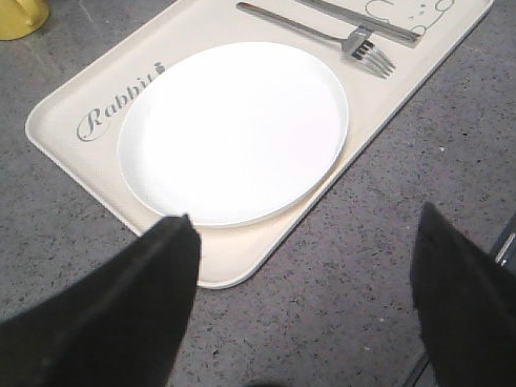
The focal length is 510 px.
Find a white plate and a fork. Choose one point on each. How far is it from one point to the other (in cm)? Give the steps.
White plate: pixel (238, 129), depth: about 42.0 cm
Fork: pixel (359, 48), depth: about 44.5 cm
Difference in the image plane: about 12.4 cm
Depth difference = 44.5 - 42.0 = 2.5 cm
Total distance = sqrt(difference in the image plane^2 + depth difference^2) = sqrt(12.4^2 + 2.5^2) = 12.6 cm
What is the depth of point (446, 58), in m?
0.44
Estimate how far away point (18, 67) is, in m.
0.52
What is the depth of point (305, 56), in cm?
44.1
